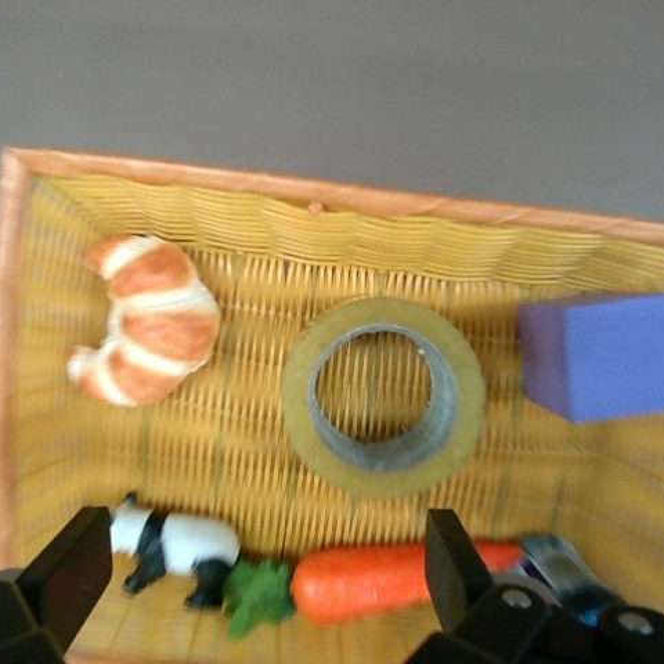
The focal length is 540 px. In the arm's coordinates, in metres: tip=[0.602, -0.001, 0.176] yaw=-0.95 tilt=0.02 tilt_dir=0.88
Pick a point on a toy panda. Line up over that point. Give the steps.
Toy panda: at (170, 542)
Spot straight below the gripper: (285, 435)
Gap right in the image ≈ -0.071 m
Gap up in the image ≈ -0.070 m
Image right, in the arm's axes = (cos(yaw), sin(yaw)) = (cos(-0.95), sin(-0.95)) = (0.582, -0.813)
Image up, in the arm's axes = (-sin(yaw), cos(yaw)) = (0.813, 0.582)
Move = gap right · image right + gap up · image up = -0.071 · (0.582, -0.813) + (-0.070) · (0.813, 0.582) = (-0.098, 0.017) m
Goal = tip + move = (0.602, -0.001) + (-0.098, 0.017) = (0.504, 0.016) m
Distance to move = √((-0.098)² + 0.017²) = 0.099 m
Lined up to begin with (within 0.02 m)? 0.099 ≥ 0.02, so no
